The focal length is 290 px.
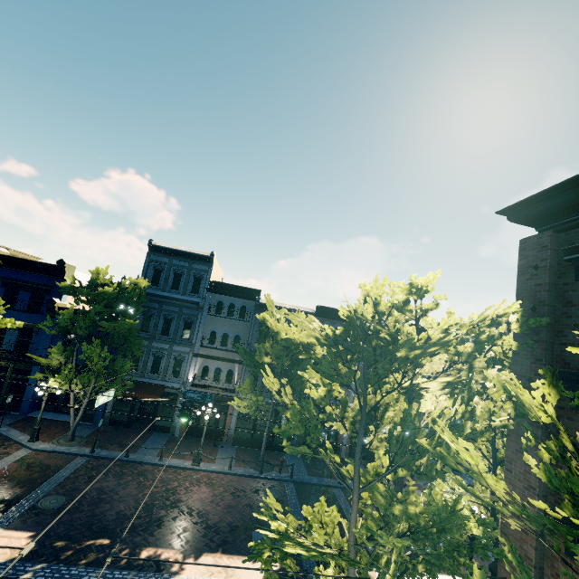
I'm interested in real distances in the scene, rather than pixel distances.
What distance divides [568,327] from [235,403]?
17.0m

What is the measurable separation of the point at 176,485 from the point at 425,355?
1581 cm

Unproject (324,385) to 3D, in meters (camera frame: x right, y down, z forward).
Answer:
(1.07, 2.95, 8.86)

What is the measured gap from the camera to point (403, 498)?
7.27 m

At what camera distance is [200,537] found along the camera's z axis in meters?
12.5

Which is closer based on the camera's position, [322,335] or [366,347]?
[322,335]

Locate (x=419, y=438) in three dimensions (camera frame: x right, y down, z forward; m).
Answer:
(2.62, 3.00, 5.84)

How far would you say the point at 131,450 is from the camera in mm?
18641

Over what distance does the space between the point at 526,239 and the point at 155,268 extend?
2342 centimetres

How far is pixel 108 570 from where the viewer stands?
1017 cm

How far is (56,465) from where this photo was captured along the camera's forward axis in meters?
15.7

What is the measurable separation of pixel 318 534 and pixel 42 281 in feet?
83.2

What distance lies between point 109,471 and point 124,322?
27.6ft

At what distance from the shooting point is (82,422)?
69.6ft

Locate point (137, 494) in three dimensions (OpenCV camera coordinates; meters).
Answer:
(-7.67, 10.31, 14.56)

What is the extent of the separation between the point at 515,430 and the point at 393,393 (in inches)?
119

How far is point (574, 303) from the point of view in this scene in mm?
6973

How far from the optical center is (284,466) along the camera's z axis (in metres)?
18.9

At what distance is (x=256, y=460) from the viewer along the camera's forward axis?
20250mm

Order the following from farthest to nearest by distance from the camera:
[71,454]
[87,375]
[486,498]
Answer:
[87,375]
[71,454]
[486,498]

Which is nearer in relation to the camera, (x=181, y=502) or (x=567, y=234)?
(x=567, y=234)

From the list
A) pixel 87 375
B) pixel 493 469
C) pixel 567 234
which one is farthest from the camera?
pixel 87 375

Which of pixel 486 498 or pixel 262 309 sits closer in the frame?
pixel 486 498
